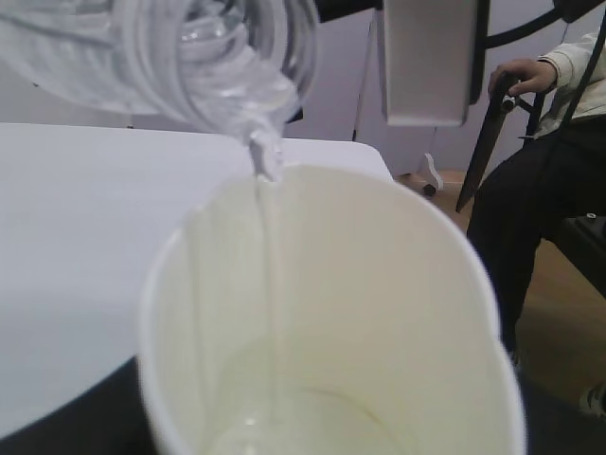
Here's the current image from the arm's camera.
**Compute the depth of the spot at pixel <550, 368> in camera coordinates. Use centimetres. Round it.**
Around 108 cm.

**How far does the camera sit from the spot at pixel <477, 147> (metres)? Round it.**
Around 1.00 m.

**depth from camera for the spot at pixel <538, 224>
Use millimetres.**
The spot at pixel <538, 224> sits about 757 mm away.

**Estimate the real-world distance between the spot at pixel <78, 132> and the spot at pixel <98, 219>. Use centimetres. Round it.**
Around 17 cm, point to point.

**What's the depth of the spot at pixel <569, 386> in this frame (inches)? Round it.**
41 in or so.

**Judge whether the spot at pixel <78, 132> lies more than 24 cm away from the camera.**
yes

